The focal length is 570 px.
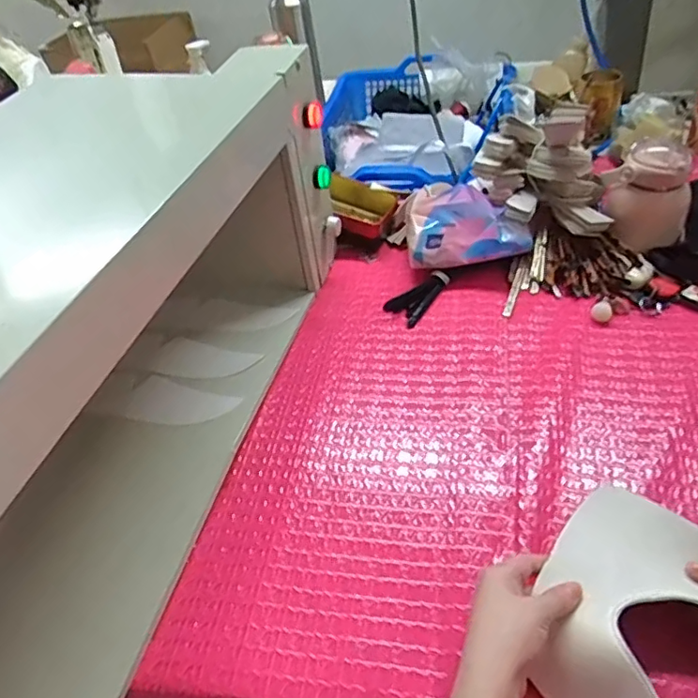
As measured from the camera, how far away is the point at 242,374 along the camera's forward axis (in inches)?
25.22

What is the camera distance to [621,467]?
0.520 meters

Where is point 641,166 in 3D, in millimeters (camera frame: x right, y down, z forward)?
(329, -205, 644)

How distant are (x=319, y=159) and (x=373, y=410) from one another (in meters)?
0.318

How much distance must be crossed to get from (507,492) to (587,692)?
0.567 ft

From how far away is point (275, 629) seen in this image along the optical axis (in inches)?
17.84

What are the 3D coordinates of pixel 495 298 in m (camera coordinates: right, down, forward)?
(0.181, -0.062, 0.707)

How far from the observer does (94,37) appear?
1.162 metres

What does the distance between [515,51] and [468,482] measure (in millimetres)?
1147

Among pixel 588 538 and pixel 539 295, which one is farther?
pixel 539 295

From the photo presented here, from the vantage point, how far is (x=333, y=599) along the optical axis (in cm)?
46.5

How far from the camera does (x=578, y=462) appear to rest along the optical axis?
0.530 m

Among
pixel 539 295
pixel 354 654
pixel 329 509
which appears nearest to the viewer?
pixel 354 654

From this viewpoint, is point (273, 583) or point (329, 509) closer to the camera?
point (273, 583)

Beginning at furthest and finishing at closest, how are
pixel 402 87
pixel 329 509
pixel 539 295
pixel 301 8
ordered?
pixel 402 87, pixel 301 8, pixel 539 295, pixel 329 509

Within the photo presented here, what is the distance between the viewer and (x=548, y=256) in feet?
2.348

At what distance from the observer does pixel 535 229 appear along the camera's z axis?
0.748m

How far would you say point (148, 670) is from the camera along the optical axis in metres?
0.450

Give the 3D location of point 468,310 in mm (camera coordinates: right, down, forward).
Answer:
(144, -47, 691)

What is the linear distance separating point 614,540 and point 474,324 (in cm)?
30.2

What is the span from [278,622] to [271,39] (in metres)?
0.883

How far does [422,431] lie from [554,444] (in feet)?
0.417

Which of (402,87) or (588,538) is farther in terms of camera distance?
(402,87)
